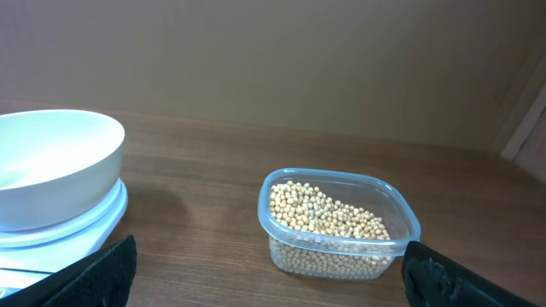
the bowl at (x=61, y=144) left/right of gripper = left
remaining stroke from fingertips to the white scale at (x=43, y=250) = 4.8 inches
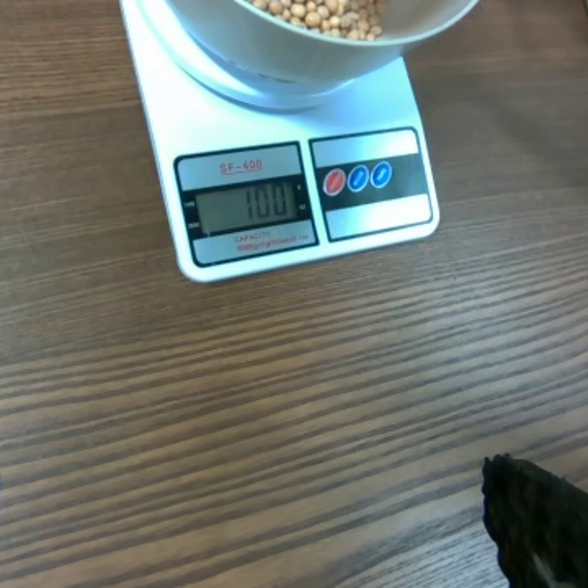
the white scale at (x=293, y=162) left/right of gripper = right
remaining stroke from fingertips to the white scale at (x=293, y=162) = 8.1 inches
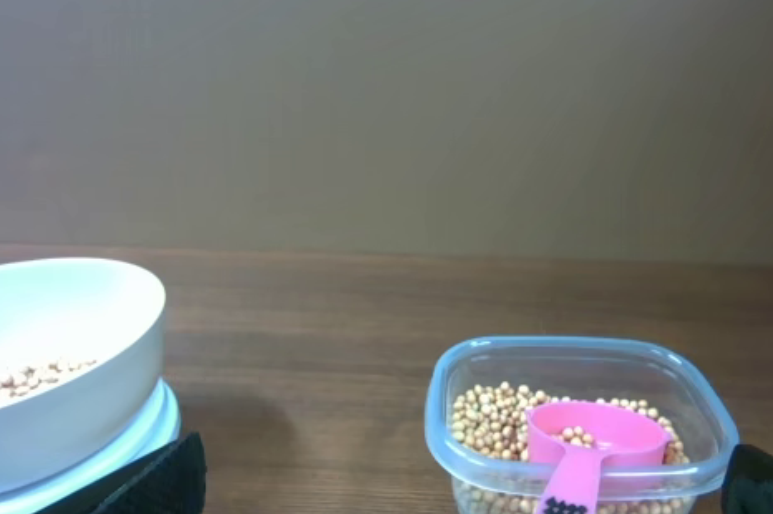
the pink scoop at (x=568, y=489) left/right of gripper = right
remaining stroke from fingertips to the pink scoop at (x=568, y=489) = 3.6 inches
